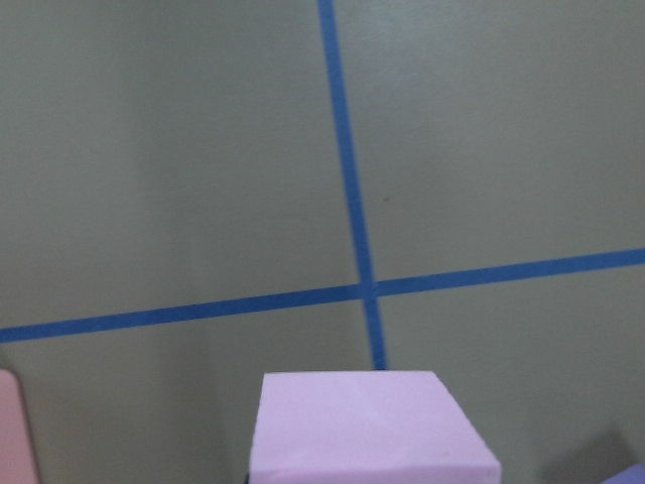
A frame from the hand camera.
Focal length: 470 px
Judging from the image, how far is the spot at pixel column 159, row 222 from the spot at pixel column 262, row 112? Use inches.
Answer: Roughly 4.0 inches
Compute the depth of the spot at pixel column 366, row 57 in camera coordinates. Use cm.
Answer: Roughly 30.1 centimetres
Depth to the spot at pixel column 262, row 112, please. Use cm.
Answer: Roughly 30.6 centimetres
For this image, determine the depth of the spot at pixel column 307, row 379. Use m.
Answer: Roughly 0.148 metres
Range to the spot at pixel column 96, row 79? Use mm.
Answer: Roughly 316 millimetres
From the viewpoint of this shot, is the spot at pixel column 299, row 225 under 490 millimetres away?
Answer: Yep
